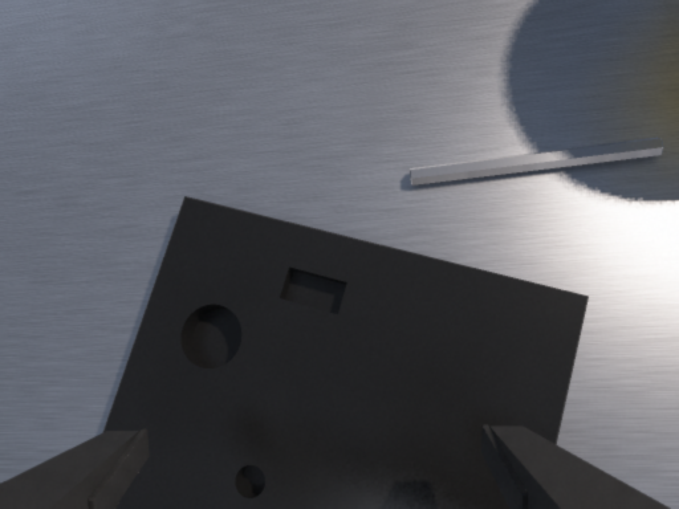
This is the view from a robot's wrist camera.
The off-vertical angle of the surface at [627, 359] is 90°.
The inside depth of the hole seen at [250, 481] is 0.007 m.
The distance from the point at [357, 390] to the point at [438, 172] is 0.072 m.
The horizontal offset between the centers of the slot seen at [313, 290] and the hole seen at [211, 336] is 0.035 m.
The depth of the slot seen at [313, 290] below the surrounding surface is 0.006 m.
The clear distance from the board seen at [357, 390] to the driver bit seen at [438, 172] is 0.023 m.
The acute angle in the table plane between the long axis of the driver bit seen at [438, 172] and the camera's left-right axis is 4°.
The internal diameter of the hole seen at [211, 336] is 0.020 m.
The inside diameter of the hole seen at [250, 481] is 0.009 m.
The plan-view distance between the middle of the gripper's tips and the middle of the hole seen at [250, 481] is 0.030 m.
